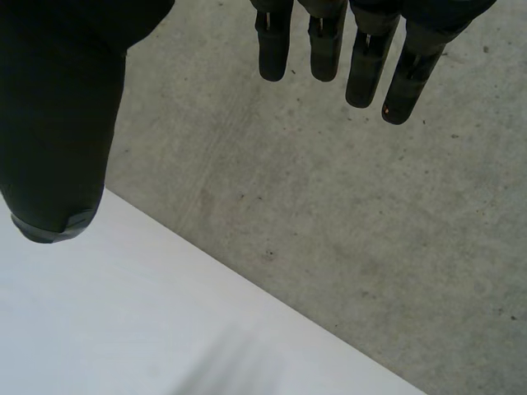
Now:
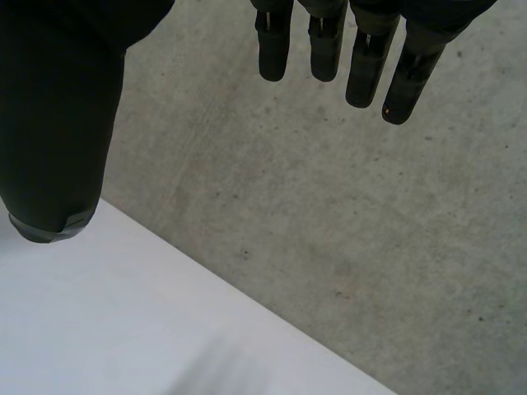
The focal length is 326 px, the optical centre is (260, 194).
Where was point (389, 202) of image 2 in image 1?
[415, 200]
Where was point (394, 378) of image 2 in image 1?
[423, 378]
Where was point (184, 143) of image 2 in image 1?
[208, 146]
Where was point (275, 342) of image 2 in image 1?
[303, 342]
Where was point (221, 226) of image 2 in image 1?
[246, 228]
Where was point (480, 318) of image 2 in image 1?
[512, 317]
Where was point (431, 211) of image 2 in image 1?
[459, 210]
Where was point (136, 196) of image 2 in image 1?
[161, 199]
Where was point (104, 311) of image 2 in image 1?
[140, 312]
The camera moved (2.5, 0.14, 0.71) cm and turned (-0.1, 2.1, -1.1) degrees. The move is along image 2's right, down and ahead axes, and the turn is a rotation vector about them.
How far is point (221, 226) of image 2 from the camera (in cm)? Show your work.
In image 1: (246, 228)
Lens distortion: small
Without the rotation = (246, 228) rotated by (0.1, -2.1, 1.1) degrees = (233, 227)
Parallax in x = 233 - 221 = 12 px
Pixels from centre = 233 - 260 = -27 px
Depth = (focal length * move right - pixels from centre * move ahead) / parallax = (326 * 2.5 - (-27) * 0.71) / 12 = (815 - (-19.17)) / 12 = 834.17 / 12 = 69.5 cm
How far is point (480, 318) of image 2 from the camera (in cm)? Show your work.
In image 1: (512, 317)
Lens distortion: small
Without the rotation = (512, 317) rotated by (0.1, -2.1, 1.1) degrees = (491, 318)
Parallax in x = 491 - 480 = 11 px
Pixels from centre = 491 - 260 = 231 px
Depth = (focal length * move right - pixels from centre * move ahead) / parallax = (326 * 2.5 - 231 * 0.71) / 11 = (815 - 164.01) / 11 = 650.99 / 11 = 59.2 cm
